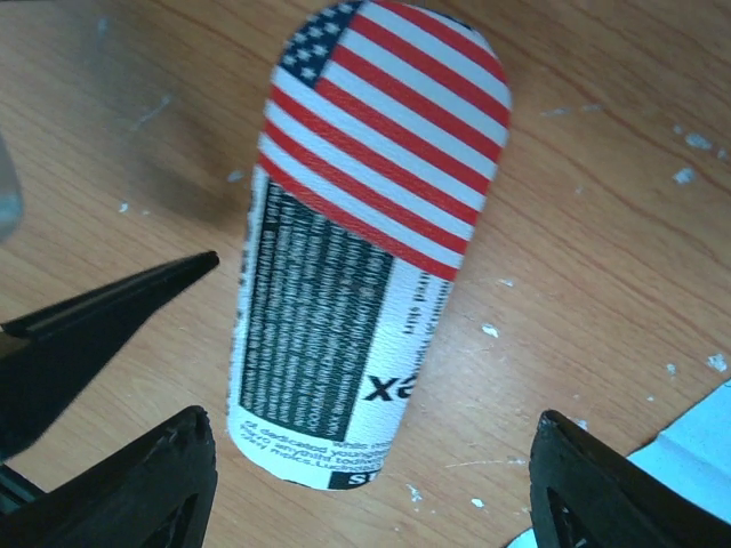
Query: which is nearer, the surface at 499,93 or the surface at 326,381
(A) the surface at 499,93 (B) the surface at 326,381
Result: A
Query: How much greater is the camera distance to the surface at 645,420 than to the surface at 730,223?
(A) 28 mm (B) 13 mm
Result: A
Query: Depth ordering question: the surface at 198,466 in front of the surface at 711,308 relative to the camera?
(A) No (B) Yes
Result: B
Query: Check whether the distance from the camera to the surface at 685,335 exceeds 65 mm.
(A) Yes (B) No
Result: A
